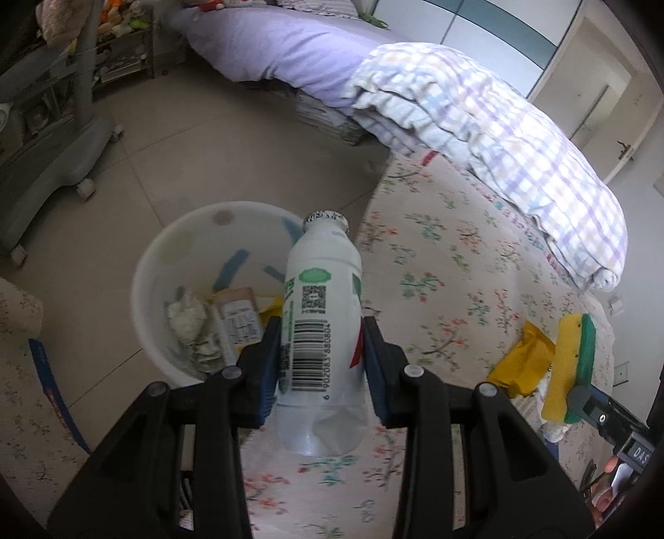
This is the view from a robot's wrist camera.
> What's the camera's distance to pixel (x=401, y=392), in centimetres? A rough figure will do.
Estimated at 7 centimetres.
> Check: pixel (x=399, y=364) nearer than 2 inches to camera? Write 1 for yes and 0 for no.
0
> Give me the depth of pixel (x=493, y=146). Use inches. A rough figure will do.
Maybe 13 inches.
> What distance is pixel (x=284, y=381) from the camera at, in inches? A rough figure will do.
Estimated at 3 inches.
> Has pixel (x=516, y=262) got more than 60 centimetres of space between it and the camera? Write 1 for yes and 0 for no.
0
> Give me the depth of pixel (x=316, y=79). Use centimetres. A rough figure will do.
It's about 54 centimetres away.
